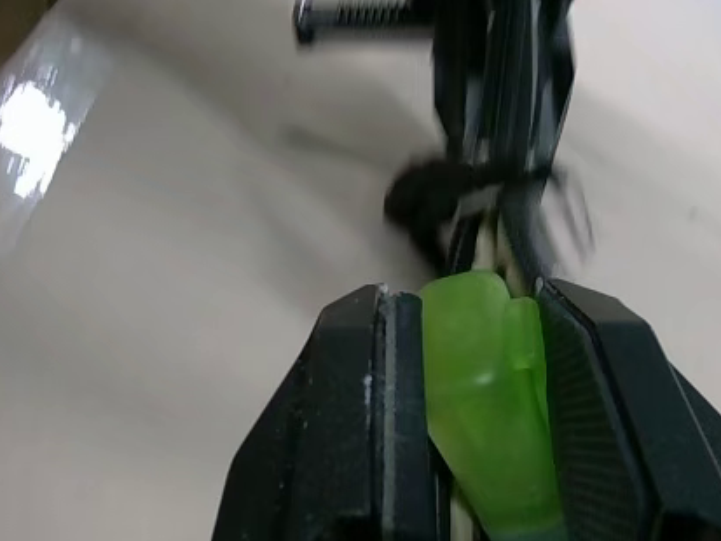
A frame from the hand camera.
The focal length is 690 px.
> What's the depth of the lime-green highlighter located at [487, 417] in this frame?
Looks like 0.086 m.
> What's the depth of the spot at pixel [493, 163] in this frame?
Looks like 0.151 m.
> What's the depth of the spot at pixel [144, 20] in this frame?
Looks like 0.266 m.
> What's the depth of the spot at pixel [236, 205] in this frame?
Looks like 0.233 m.
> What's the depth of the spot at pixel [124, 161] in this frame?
Looks like 0.226 m.
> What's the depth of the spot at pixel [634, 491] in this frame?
Looks like 0.061 m.
